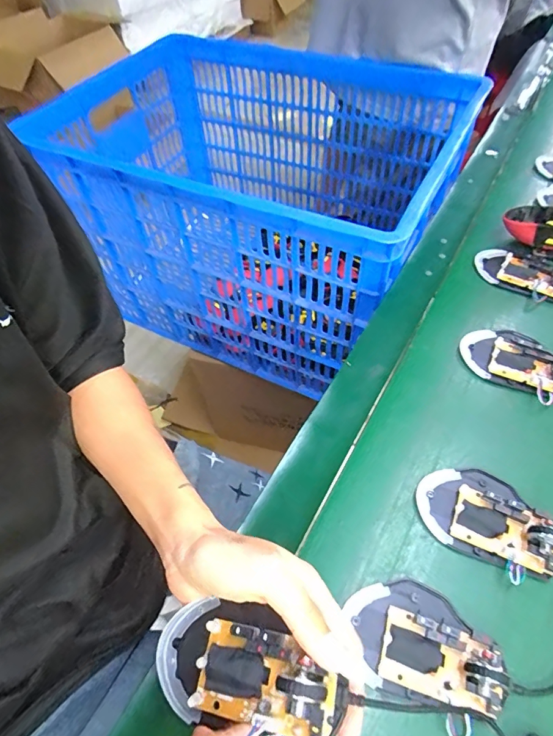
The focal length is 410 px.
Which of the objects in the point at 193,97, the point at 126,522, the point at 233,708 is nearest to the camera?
the point at 233,708

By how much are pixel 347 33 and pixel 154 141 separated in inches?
17.30

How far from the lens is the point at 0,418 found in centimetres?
26.0

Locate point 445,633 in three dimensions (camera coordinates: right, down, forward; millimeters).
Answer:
(118, 185, 282)

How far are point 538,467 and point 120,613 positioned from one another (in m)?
0.376

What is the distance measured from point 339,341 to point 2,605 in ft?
1.682

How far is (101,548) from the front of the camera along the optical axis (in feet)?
1.056

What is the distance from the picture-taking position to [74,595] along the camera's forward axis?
29.3cm

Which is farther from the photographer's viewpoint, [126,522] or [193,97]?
[193,97]

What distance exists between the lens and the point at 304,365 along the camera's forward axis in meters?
0.763

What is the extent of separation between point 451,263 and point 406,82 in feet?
1.372

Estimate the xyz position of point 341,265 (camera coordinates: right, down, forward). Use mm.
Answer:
(84, -131, 531)

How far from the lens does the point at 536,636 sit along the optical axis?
0.289 metres

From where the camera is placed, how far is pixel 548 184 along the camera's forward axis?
0.604m

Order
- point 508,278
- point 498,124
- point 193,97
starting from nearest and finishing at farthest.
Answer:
point 508,278 < point 498,124 < point 193,97

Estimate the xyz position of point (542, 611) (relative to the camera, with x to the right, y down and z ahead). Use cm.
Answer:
(19.5, 18.0, 29.8)

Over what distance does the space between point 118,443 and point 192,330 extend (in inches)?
21.33

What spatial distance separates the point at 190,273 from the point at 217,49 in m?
0.496

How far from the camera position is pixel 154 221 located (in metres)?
0.647

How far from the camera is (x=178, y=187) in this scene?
56.2 centimetres

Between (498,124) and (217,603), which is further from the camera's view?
(498,124)

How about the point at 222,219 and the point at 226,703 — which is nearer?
the point at 226,703

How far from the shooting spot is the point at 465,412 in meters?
0.403
